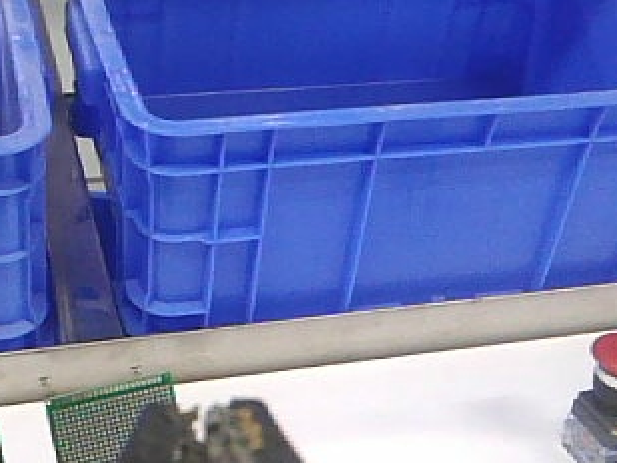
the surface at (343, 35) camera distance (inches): 34.3
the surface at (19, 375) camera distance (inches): 22.7
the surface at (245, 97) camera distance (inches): 33.9
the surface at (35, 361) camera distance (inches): 22.7
